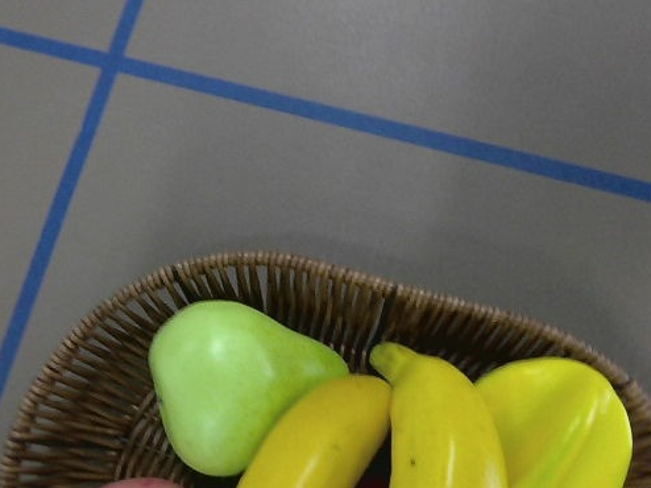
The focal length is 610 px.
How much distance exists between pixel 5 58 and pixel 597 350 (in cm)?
32.9

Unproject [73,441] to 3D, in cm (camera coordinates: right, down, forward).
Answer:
(-10.8, 8.4, 25.2)

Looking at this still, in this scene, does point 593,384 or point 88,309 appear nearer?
point 593,384

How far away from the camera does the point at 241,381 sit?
8.39 inches

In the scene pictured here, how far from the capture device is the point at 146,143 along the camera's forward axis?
0.30m

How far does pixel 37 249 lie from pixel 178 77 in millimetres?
113

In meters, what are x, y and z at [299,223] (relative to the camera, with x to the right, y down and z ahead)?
(-0.013, -0.010, 0.296)

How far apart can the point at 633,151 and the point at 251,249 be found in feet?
0.61

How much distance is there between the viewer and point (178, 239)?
29.8 cm

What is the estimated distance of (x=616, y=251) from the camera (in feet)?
0.94

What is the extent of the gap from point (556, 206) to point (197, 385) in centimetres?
18.6

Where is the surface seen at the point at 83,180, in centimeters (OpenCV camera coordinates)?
(-12.3, -3.3, 30.4)

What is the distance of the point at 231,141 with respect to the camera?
0.30 m

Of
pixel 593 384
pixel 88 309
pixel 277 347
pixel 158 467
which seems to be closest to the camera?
pixel 593 384

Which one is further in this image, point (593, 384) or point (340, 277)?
point (340, 277)

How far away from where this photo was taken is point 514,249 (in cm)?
29.0

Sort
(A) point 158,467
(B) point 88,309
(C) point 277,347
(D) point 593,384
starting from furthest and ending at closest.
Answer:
1. (B) point 88,309
2. (A) point 158,467
3. (C) point 277,347
4. (D) point 593,384

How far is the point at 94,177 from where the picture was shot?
30.4 centimetres

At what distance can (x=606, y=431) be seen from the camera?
193 millimetres

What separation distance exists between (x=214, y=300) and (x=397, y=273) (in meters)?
0.09

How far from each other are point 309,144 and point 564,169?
4.79 inches

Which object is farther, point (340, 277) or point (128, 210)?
point (128, 210)

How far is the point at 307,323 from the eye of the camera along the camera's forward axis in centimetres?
25.8
